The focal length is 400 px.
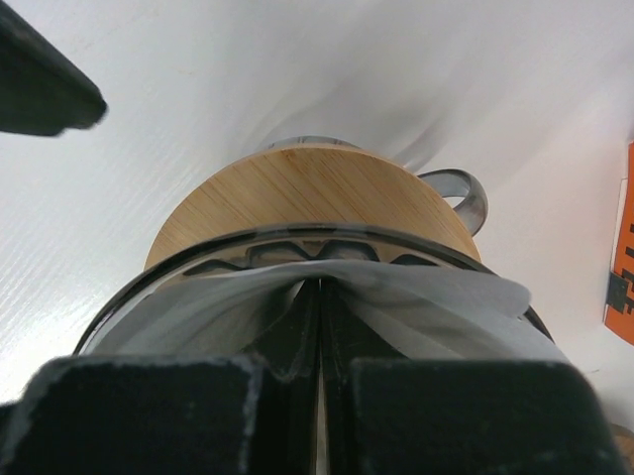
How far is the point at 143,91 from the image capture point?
207 mm

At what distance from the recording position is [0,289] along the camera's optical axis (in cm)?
24.2

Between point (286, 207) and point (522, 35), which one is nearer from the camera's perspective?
point (286, 207)

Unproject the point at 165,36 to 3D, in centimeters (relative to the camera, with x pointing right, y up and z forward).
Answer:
(-7.7, 10.1, 19.9)

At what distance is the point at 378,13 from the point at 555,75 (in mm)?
104

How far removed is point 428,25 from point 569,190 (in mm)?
130

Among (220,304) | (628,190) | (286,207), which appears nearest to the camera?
(220,304)

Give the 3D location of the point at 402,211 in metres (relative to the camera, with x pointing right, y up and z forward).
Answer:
(0.028, 0.009, 0.131)

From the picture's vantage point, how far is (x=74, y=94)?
7.1 centimetres

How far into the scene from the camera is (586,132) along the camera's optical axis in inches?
8.83

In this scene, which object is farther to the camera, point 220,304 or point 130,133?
point 130,133

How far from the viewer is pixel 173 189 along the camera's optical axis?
0.739ft

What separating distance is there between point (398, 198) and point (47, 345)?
252 mm

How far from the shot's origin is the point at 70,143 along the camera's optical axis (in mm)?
215

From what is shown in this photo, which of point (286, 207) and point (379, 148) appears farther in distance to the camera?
point (379, 148)

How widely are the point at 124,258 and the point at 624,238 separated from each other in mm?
308

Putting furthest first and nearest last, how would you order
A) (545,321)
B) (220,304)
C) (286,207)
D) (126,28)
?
1. (545,321)
2. (126,28)
3. (286,207)
4. (220,304)

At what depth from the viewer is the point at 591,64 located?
0.212m

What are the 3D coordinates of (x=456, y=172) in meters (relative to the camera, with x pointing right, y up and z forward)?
(0.078, 0.036, 0.220)

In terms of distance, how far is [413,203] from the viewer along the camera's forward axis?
13.0 centimetres

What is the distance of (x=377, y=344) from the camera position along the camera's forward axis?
82 millimetres

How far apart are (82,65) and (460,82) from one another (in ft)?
0.648

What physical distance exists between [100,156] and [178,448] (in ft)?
0.740
